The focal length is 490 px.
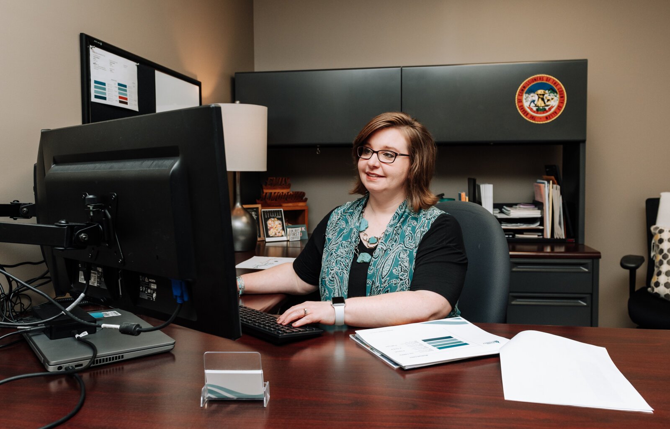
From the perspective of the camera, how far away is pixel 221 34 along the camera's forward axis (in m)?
2.93

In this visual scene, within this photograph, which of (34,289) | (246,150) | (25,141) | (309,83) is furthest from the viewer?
(309,83)

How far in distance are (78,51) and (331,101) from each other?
1.53 meters

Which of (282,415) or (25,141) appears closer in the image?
(282,415)

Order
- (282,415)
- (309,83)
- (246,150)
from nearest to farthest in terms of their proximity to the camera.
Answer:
(282,415) → (246,150) → (309,83)

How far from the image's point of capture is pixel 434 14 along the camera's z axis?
3.27m

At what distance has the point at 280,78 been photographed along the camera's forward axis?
2.95m

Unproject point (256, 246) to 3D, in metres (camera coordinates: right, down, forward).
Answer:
(-0.43, 0.18, 2.71)

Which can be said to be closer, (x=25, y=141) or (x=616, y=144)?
(x=25, y=141)

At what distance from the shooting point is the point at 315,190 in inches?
137

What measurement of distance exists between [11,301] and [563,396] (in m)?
1.32

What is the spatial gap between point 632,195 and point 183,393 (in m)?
3.20

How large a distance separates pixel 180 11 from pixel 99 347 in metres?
1.93

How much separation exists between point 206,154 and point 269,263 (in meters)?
1.37

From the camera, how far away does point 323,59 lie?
3.42 m

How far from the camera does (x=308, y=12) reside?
11.1 ft

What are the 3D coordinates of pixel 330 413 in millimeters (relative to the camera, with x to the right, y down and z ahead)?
(-7, 307, 754)

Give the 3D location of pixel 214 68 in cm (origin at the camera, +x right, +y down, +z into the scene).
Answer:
(-70, -85, 284)

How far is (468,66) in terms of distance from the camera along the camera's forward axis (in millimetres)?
2799

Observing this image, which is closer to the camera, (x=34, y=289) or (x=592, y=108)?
(x=34, y=289)

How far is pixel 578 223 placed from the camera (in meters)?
2.82

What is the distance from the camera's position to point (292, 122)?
296 cm

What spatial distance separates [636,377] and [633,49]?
2.86m
